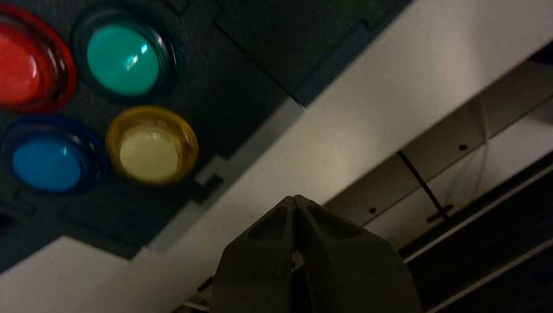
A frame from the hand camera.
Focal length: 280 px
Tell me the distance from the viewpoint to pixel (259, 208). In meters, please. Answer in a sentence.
In camera coordinates, pixel (259, 208) has a depth of 0.254 m.
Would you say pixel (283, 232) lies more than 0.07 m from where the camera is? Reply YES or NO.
YES
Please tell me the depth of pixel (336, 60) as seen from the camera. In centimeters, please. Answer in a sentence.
Pixel (336, 60) has a depth from the camera of 11.6 cm.
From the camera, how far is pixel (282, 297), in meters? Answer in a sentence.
The distance between the lens and pixel (282, 297) is 0.068 m.
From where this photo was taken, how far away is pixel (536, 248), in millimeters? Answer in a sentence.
Pixel (536, 248) appears at a camera distance of 248 mm.
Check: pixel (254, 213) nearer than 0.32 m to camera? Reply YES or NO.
YES
